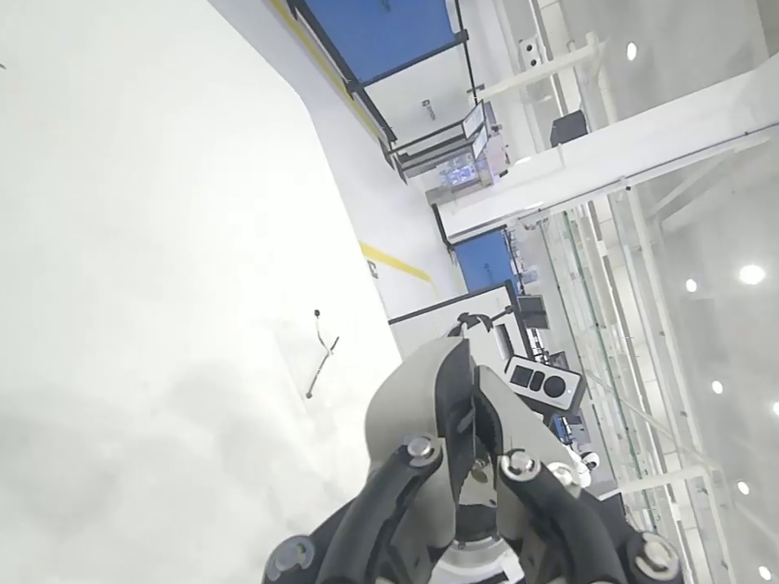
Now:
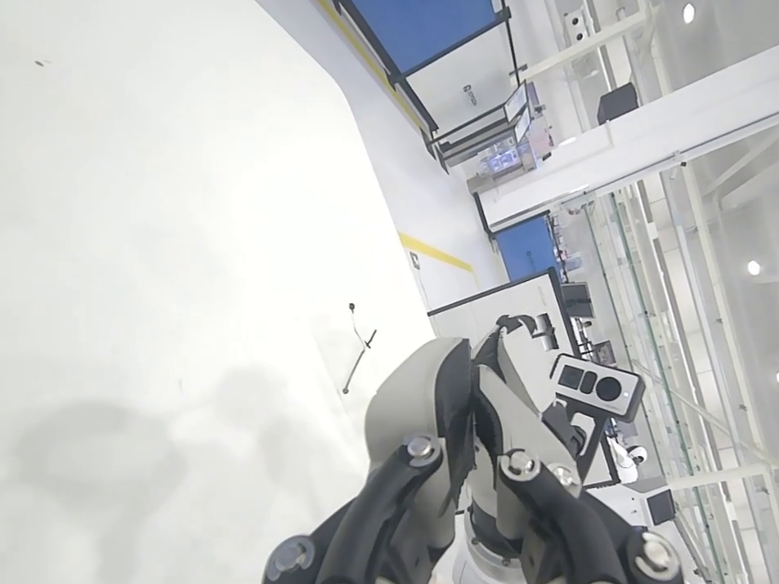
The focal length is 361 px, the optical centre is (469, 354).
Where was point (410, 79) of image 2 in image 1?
[368, 89]
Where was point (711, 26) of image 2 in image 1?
[651, 64]
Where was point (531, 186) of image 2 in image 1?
[489, 201]
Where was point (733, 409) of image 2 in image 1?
[676, 416]
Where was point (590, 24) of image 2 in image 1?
[543, 51]
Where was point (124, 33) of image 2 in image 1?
[87, 39]
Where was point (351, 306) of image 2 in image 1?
[316, 313]
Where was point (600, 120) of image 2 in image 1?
[553, 142]
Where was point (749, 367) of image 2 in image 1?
[688, 375]
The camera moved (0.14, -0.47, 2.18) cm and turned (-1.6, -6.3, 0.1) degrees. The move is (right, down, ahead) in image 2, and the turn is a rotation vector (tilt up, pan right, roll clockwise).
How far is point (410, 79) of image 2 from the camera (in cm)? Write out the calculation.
In image 1: (368, 89)
Lens distortion: small
Corrected for the turn = (368, 89) rotated by (1.6, 6.3, -0.1) degrees = (408, 80)
Disparity in x = 408 - 410 = -2 px, too small to triangulate
Estimated depth ≈ 234.7 cm
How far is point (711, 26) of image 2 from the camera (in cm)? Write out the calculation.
In image 1: (651, 64)
Lens distortion: small
Corrected for the turn = (651, 64) rotated by (1.6, 6.3, -0.1) degrees = (709, 26)
Disparity in x = 709 - 711 = -2 px, too small to triangulate
Estimated depth ≈ 319.7 cm
